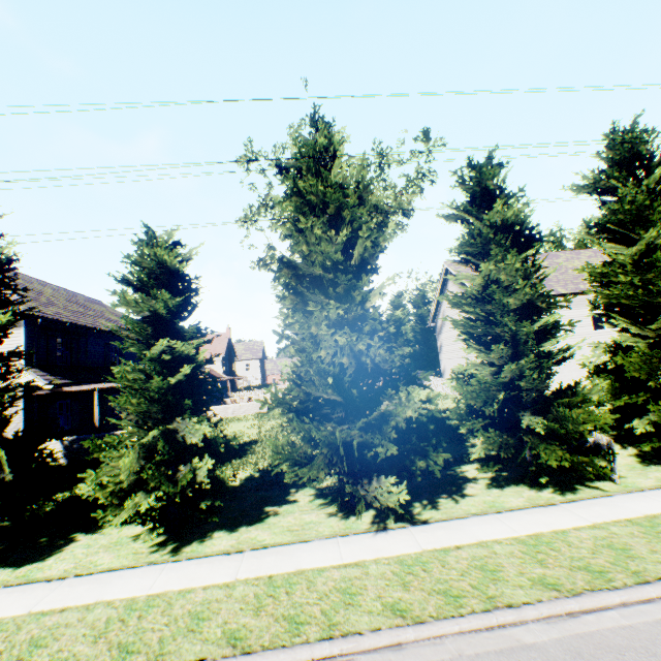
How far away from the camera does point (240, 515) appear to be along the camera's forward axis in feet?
33.6

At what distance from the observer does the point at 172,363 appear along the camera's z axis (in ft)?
30.7

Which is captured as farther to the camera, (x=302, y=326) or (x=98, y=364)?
(x=98, y=364)

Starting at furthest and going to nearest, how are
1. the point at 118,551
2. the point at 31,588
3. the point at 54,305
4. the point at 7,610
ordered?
the point at 54,305 > the point at 118,551 > the point at 31,588 > the point at 7,610

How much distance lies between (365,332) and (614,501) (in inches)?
300

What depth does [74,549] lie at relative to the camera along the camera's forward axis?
9.12 meters

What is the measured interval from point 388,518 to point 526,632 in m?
3.90

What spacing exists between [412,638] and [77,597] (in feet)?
22.1

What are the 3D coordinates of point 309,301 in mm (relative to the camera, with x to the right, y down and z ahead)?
(-614, -853, 9578)

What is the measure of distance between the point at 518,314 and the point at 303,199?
24.4 feet

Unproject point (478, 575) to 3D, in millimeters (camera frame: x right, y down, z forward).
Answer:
(2747, 4546, 6125)

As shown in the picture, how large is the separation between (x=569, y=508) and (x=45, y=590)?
1228cm

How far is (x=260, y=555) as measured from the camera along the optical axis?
766cm

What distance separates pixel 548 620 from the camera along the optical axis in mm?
5109

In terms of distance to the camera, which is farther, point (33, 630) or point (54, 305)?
point (54, 305)

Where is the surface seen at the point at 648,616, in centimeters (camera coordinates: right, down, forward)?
(479, 431, 498)

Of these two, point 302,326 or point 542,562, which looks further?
point 302,326

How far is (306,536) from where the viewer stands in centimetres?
851

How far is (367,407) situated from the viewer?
10.3 metres

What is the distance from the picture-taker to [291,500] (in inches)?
433

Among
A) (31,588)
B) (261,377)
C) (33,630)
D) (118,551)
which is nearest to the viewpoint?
(33,630)

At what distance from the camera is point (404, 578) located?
20.6ft

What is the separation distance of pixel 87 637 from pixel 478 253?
13122mm
